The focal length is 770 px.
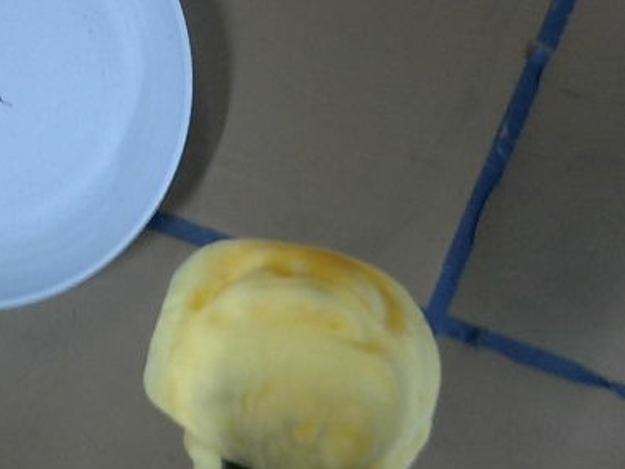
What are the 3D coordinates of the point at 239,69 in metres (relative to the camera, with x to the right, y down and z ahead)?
(-0.033, -0.075, 0.344)

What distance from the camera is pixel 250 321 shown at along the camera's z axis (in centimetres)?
16.3

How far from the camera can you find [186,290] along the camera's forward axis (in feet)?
0.58

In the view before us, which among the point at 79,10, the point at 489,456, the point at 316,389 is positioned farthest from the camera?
the point at 489,456

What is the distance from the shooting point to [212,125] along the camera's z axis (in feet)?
1.14

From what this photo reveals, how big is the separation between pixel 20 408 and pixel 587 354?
276 millimetres

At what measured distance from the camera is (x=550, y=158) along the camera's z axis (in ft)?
1.20

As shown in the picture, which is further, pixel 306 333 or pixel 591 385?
pixel 591 385

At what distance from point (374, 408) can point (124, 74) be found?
0.761 ft

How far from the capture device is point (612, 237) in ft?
1.23

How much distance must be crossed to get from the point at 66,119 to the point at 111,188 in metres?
0.04

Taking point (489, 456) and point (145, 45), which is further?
point (489, 456)

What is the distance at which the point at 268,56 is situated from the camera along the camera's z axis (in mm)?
344

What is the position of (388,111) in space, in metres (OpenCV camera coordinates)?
(0.035, -0.056, 0.354)

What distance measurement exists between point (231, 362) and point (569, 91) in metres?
0.26

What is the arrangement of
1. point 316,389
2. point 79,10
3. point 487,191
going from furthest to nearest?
point 487,191
point 79,10
point 316,389

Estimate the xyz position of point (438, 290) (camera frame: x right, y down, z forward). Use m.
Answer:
(0.059, 0.026, 0.371)

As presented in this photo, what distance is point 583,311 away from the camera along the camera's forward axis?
38.0 cm

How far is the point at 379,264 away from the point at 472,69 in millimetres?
98

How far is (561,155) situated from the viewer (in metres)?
0.36

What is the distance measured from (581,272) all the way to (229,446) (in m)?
0.27

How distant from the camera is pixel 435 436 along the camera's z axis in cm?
38.4
